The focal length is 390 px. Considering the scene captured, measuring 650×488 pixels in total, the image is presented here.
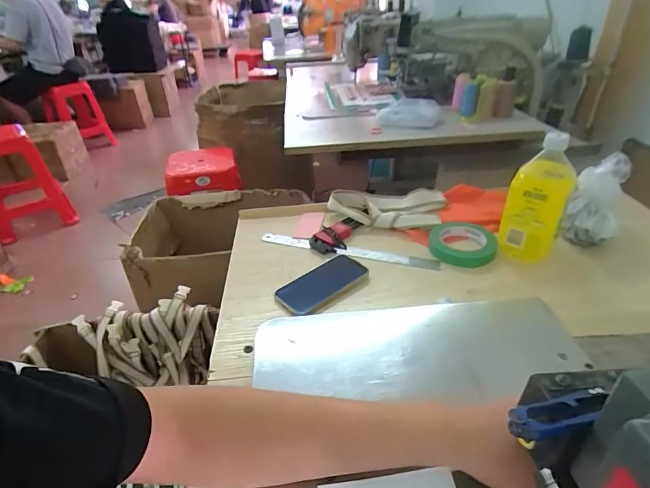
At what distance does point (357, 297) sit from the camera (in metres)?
0.591

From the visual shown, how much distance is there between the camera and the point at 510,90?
48.80 inches

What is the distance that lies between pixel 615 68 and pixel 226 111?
5.277 ft

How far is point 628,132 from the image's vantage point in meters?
1.323

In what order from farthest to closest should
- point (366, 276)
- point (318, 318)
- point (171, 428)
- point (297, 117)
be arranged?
point (297, 117), point (366, 276), point (318, 318), point (171, 428)

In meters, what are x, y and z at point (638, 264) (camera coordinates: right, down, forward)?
(0.498, 0.033, 0.618)

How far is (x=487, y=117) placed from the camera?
4.195 feet

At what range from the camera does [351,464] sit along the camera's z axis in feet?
1.119

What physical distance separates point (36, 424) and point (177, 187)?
1442 mm

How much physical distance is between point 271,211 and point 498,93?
88.1cm

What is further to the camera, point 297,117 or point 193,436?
point 297,117

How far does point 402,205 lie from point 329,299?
30.8 centimetres

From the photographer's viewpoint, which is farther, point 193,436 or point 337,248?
point 337,248

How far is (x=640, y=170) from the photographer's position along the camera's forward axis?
125.3 centimetres

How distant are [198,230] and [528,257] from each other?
118.9cm

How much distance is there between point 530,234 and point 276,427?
481 millimetres

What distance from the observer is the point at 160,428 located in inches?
12.74

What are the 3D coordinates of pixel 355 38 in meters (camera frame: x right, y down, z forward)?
(0.122, -0.805, 1.526)

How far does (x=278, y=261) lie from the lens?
689 millimetres

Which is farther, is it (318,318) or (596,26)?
(596,26)

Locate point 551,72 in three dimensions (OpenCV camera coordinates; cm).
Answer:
(76.0, -57.4, 130.4)

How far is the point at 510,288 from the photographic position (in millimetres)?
581

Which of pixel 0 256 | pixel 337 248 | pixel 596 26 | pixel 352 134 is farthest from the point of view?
pixel 0 256
